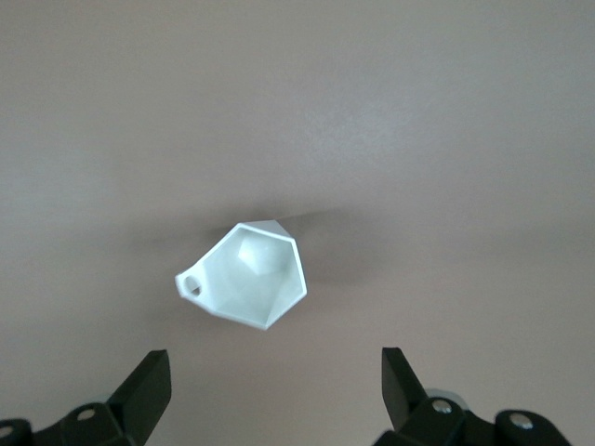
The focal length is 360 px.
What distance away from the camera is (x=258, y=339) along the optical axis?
1.274 feet

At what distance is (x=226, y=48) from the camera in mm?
344

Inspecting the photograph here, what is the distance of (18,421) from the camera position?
0.332 ft

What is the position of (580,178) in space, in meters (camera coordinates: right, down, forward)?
(0.277, -0.045, 0.351)

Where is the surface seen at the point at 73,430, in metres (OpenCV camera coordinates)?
(-0.061, 0.056, 0.097)

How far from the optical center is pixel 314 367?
39.1cm

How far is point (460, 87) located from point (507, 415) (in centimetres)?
32.0

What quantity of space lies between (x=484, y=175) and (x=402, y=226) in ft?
0.311

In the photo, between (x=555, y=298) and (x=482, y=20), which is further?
(x=555, y=298)

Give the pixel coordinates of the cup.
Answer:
(246,275)

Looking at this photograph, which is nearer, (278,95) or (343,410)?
(278,95)

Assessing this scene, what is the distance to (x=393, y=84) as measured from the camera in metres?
0.343

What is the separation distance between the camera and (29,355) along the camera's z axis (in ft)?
1.309

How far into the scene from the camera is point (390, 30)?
336 millimetres

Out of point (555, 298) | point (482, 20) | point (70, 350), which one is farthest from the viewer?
point (70, 350)

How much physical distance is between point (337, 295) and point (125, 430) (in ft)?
0.926

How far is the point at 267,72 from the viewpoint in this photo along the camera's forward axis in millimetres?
346

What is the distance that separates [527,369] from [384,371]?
0.332 m
